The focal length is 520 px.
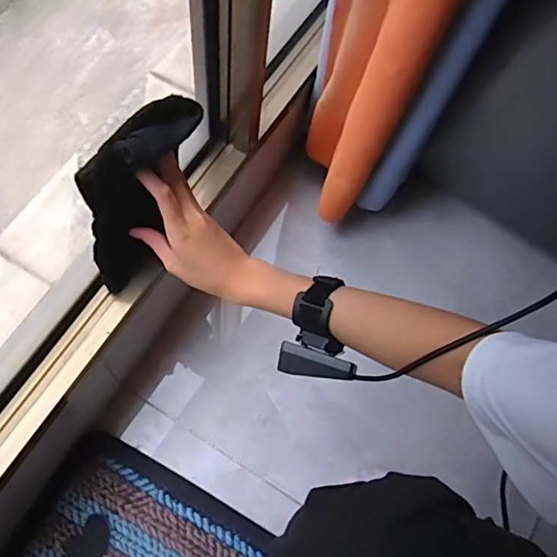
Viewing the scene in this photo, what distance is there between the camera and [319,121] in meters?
0.695

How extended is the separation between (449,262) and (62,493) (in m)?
0.608

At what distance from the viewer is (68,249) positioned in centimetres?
55.6

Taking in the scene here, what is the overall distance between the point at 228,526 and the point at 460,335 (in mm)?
371

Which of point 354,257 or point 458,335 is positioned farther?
point 354,257

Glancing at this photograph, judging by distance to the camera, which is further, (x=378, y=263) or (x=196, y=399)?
(x=378, y=263)

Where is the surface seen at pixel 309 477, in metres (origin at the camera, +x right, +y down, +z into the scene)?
(0.037, 0.243, 0.627)

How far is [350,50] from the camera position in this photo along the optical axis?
602mm

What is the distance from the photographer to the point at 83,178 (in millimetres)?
401

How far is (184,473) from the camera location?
24.38 inches

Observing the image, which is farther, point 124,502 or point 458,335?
point 124,502

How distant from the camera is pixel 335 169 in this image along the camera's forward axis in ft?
2.143

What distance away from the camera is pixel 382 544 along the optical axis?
303 mm

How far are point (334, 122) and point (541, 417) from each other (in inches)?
18.76

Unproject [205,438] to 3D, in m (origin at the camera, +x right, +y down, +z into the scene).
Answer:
(-0.092, 0.201, 0.640)

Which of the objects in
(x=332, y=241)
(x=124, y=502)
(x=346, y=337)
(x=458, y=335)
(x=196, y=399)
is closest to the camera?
(x=458, y=335)

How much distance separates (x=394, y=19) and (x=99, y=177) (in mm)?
293

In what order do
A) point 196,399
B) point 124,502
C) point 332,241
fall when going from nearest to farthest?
1. point 124,502
2. point 196,399
3. point 332,241

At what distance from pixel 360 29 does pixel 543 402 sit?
0.439 meters

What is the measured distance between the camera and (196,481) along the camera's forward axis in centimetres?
61.8

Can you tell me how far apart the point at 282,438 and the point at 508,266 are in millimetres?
418

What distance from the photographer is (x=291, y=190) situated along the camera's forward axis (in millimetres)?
800

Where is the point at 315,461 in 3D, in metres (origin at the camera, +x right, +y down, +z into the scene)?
(0.044, 0.226, 0.635)
